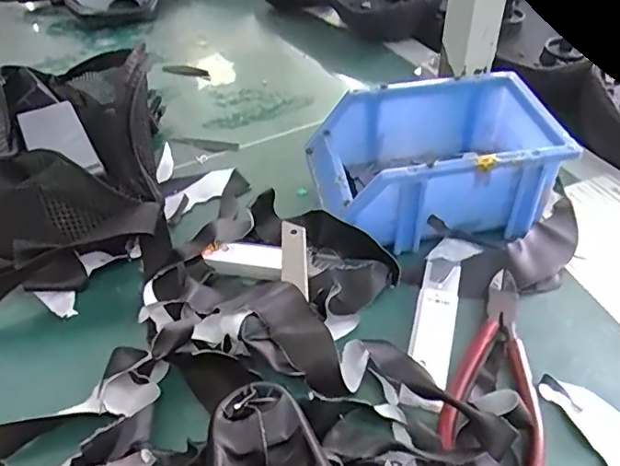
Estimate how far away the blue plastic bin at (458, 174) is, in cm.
43.2
